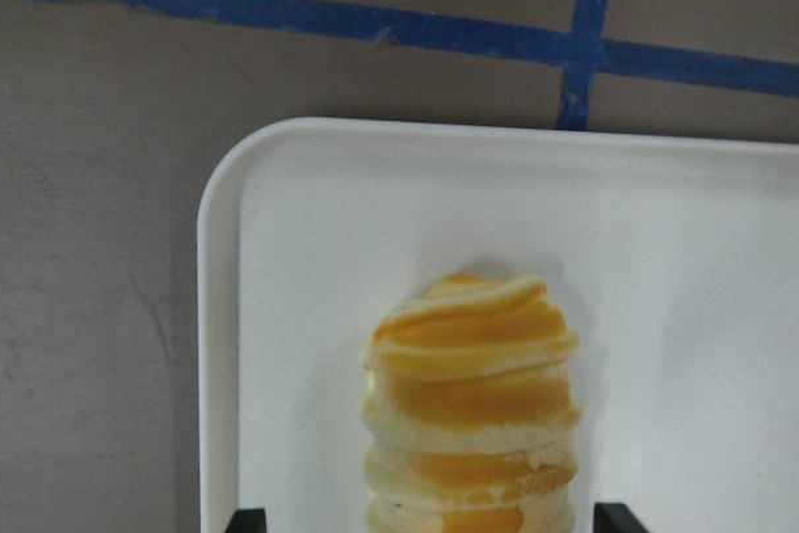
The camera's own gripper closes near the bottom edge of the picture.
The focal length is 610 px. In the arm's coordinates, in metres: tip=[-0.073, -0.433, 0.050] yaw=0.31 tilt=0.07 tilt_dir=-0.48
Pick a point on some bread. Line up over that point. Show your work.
Bread: at (470, 422)
Where the gripper would land: (422, 504)
Error right in the picture ≈ 0.014 m
Error up in the picture ≈ 0.024 m
Picture right, in the arm's axes = (cos(yaw), sin(yaw)) = (cos(0.31), sin(0.31)) = (0.952, 0.305)
Picture up, in the arm's axes = (-sin(yaw), cos(yaw)) = (-0.305, 0.952)
Move = error right × picture right + error up × picture up = 0.014 × (0.952, 0.305) + 0.024 × (-0.305, 0.952) = (0.006, 0.027) m
Target = tip + move = (-0.073, -0.433) + (0.006, 0.027) = (-0.067, -0.406) m
Distance to move = √(0.006² + 0.027²) = 0.028 m
Lined up before moving (within 0.02 m)? 0.028 ≥ 0.02, so no
